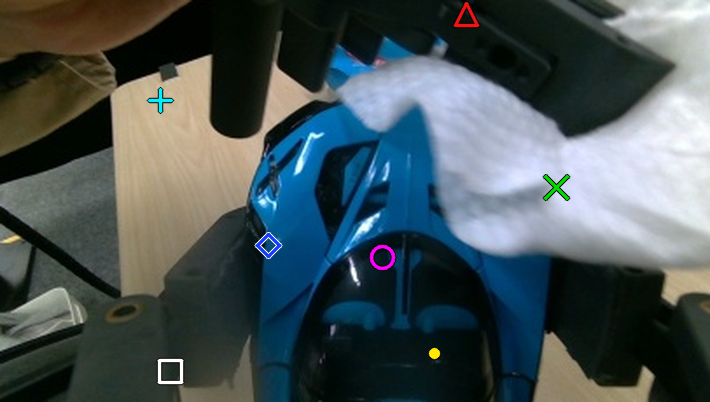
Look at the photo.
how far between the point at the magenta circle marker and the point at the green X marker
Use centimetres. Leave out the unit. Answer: 3.8
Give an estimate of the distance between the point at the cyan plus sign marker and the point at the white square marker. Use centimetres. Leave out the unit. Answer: 44.5
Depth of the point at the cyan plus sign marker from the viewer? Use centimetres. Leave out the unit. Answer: 42.8
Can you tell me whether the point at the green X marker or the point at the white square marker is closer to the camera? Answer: point at the white square marker
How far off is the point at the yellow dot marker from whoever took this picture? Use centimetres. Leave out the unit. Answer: 7.2
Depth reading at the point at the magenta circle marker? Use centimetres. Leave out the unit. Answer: 7.2
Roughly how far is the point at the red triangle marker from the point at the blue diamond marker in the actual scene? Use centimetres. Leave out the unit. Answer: 6.2
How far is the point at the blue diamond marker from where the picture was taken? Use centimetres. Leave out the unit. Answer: 7.4
